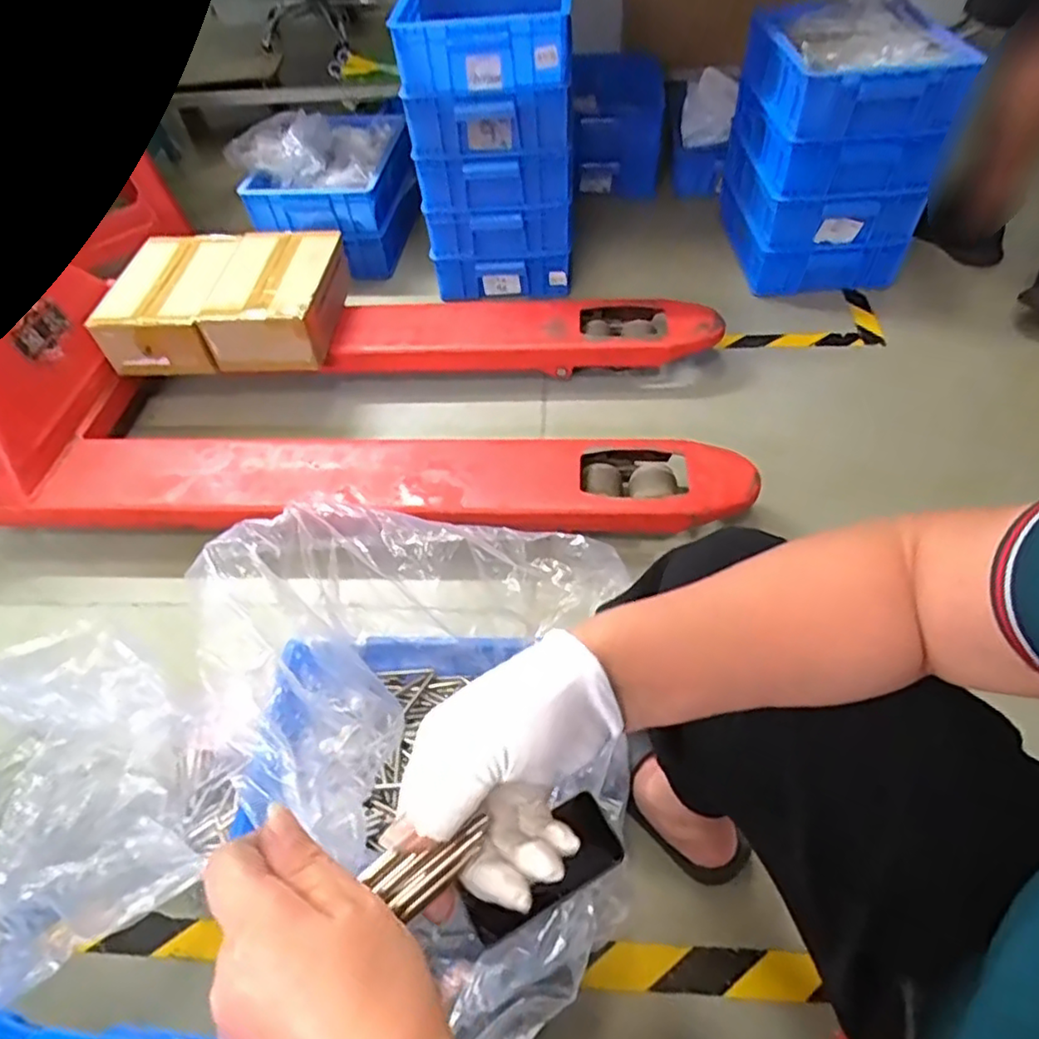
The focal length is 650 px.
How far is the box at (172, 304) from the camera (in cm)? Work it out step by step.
Opposite edges: (242, 237), (118, 373)
True size ≈ 34.9 cm
Size in pixels = √((242 − 118)² + (373 − 237)²) = 184 px
Depth = focal length × true size ÷ size in pixels = 650 × 34.9 ÷ 184 = 123.3 cm
